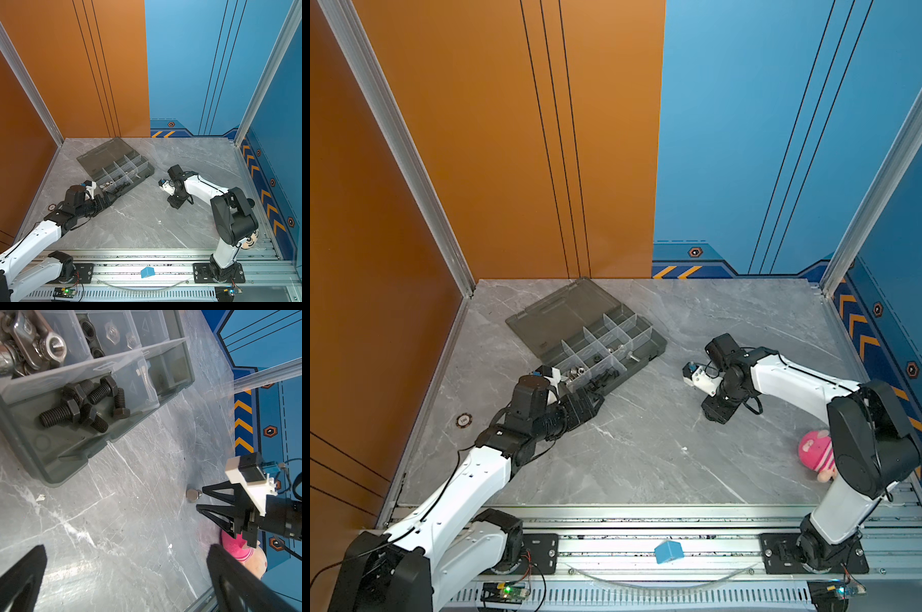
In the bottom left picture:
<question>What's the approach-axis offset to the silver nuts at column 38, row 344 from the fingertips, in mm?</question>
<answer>The silver nuts at column 38, row 344 is 100 millimeters ahead.</answer>
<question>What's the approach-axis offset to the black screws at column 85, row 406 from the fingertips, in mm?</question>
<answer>The black screws at column 85, row 406 is 121 millimeters ahead.</answer>
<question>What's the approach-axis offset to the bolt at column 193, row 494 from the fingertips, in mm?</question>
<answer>The bolt at column 193, row 494 is 225 millimeters ahead.</answer>
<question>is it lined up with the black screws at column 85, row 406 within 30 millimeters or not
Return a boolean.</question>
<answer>False</answer>
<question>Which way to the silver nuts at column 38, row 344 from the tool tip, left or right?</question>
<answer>The answer is left.</answer>
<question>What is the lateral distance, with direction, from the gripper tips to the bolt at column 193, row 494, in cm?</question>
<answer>Roughly 14.3 centimeters to the right for the bolt at column 193, row 494.</answer>
